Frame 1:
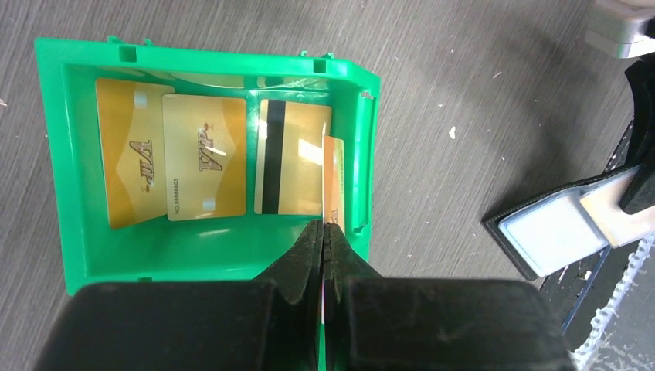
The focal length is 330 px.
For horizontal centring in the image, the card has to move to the right.
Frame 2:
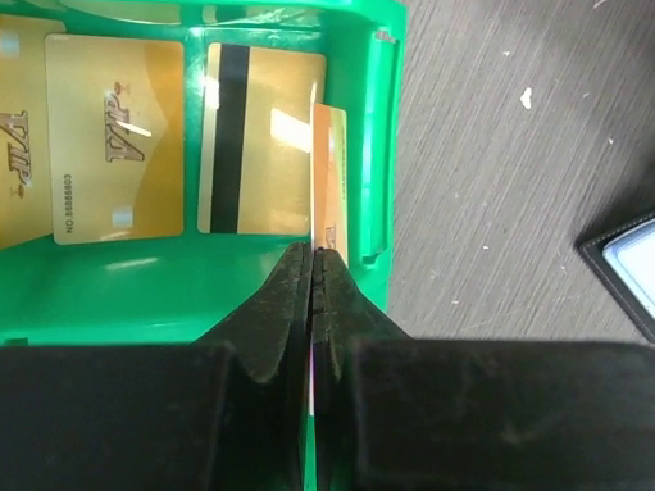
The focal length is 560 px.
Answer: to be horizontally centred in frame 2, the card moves right.
